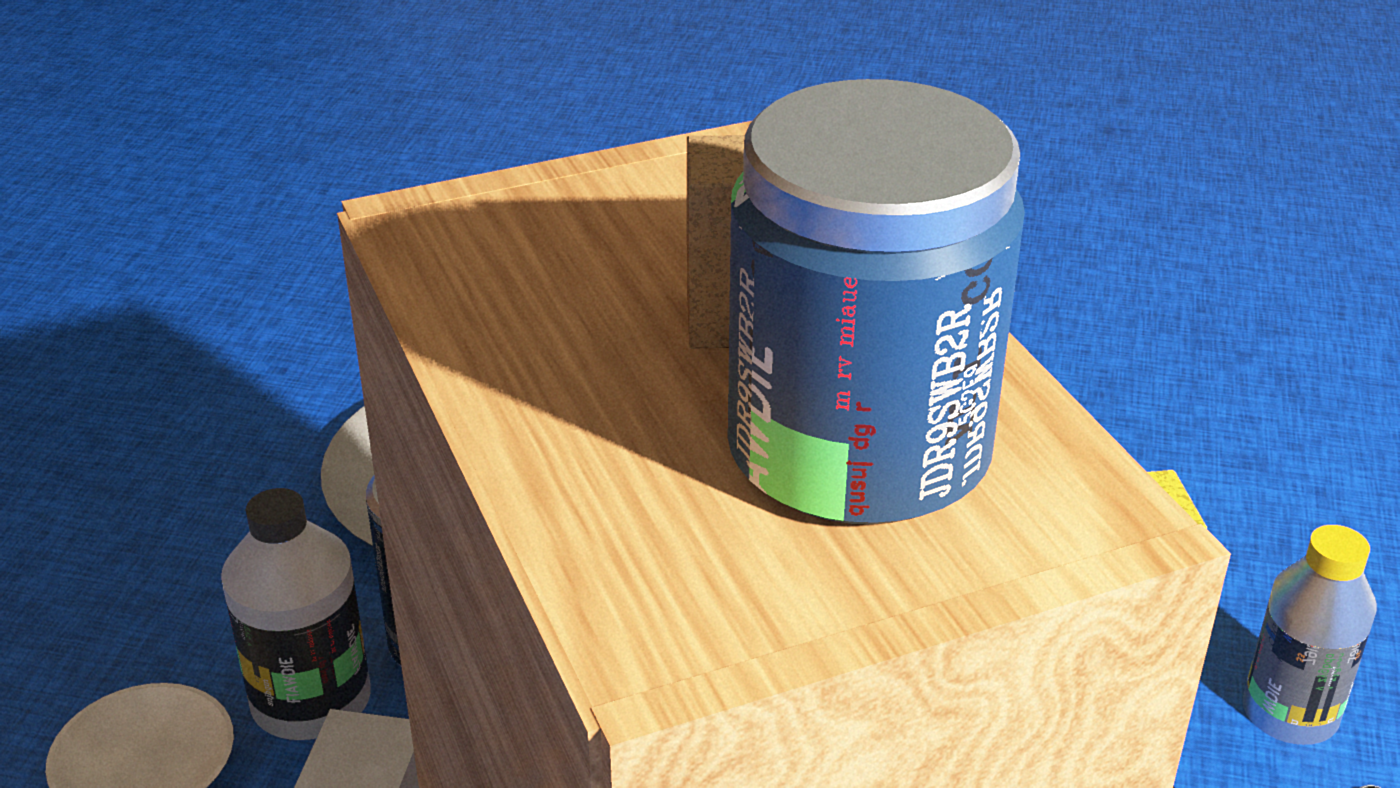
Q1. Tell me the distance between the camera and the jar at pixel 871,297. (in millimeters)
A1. I'd estimate 455 millimeters.

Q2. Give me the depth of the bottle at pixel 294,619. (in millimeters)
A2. Somewhere near 915 millimeters.

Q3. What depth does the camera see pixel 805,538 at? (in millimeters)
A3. It's about 505 millimeters away.

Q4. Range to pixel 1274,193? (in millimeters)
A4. Depth: 1459 millimeters.

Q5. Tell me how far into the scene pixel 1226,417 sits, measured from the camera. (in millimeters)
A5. Somewhere near 1209 millimeters.

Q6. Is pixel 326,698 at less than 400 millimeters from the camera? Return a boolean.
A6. False

